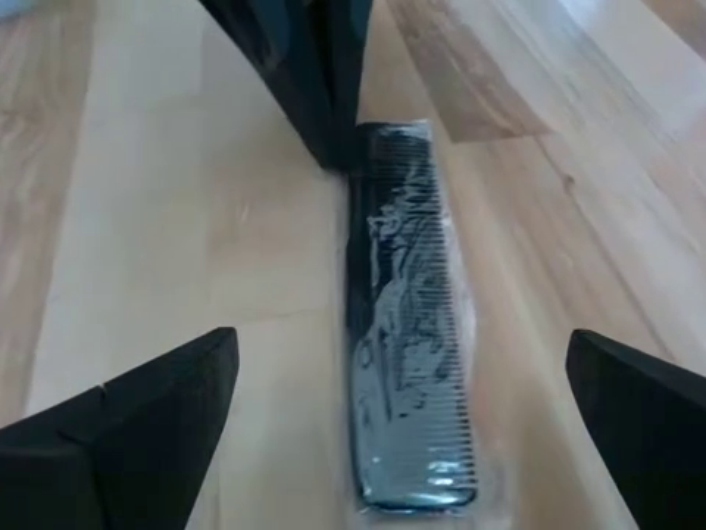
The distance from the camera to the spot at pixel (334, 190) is 6.2 inches.
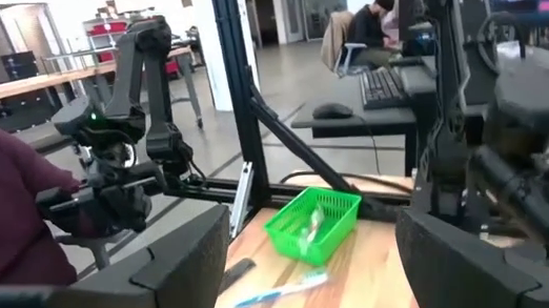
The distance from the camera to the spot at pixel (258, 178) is 27.9 inches.
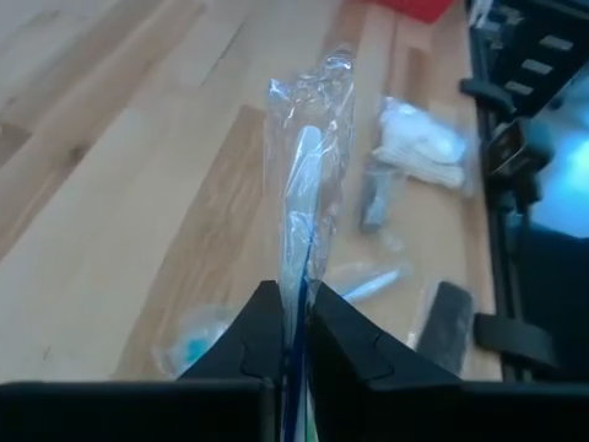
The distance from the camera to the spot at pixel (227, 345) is 2.6 inches.
